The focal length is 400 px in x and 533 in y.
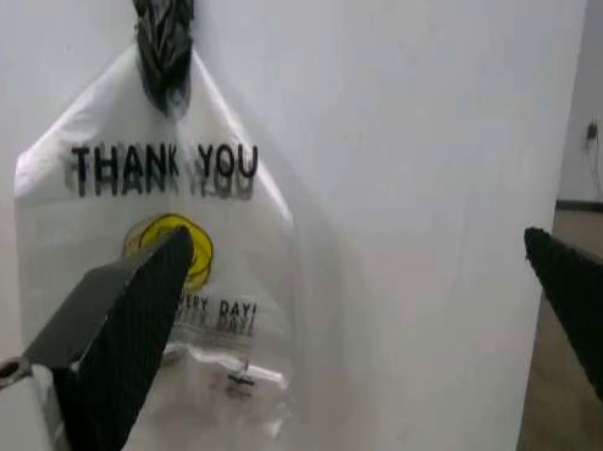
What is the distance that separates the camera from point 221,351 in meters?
0.519

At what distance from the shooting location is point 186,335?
536 millimetres

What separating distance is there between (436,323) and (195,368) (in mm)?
335

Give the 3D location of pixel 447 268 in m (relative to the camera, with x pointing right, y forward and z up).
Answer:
(0.200, 0.536, -0.045)

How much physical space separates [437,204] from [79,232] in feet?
1.464

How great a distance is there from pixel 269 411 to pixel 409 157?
0.303 metres

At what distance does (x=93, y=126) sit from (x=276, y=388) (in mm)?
320

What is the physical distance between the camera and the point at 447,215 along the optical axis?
522 mm

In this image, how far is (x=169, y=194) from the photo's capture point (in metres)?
0.510

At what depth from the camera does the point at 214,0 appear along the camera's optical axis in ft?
1.588

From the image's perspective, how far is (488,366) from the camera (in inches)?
22.10

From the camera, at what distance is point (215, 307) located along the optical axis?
51.2 cm

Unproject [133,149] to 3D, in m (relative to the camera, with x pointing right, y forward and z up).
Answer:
(-0.203, 0.486, 0.069)

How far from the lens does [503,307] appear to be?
544 mm

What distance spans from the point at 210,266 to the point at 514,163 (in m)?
0.404

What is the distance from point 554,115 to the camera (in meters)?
0.492

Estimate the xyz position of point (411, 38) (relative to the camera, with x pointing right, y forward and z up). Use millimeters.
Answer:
(136, 483, 172)

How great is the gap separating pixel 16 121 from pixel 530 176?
66.9 cm

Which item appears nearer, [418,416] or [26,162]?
[26,162]

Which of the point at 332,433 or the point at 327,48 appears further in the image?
the point at 332,433
